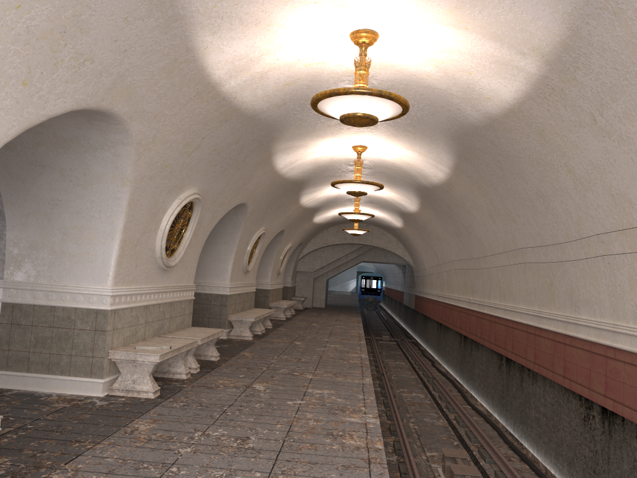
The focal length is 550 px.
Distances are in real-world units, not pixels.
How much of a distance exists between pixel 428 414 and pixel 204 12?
30.1 feet

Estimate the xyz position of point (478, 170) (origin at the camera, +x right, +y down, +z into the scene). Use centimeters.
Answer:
(252, -107, 866)

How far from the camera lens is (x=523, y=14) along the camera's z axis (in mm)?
4464

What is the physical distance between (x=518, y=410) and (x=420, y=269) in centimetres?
1318

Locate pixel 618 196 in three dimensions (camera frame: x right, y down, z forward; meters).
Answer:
(2.91, -0.41, 5.36)

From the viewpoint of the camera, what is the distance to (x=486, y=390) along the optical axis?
11662 millimetres

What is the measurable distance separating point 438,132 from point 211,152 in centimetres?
338

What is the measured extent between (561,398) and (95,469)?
240 inches

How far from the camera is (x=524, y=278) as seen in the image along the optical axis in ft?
29.5

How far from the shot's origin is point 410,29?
17.8ft

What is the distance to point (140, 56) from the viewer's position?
4626 mm

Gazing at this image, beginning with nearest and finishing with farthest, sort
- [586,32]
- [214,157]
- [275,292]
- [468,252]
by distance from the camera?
1. [586,32]
2. [214,157]
3. [468,252]
4. [275,292]

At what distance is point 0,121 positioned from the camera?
149 inches

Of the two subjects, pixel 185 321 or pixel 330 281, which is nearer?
pixel 185 321

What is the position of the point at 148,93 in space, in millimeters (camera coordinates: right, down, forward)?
(-1590, -1364, 5157)

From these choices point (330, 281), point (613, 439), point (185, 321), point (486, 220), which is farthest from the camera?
point (330, 281)

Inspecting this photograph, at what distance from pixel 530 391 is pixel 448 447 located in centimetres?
161

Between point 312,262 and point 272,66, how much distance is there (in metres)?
19.8

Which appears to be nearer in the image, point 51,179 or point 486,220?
point 51,179

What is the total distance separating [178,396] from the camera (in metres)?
6.46

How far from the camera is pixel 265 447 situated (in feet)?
15.7

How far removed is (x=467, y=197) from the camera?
33.9ft

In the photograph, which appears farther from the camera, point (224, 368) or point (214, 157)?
point (224, 368)
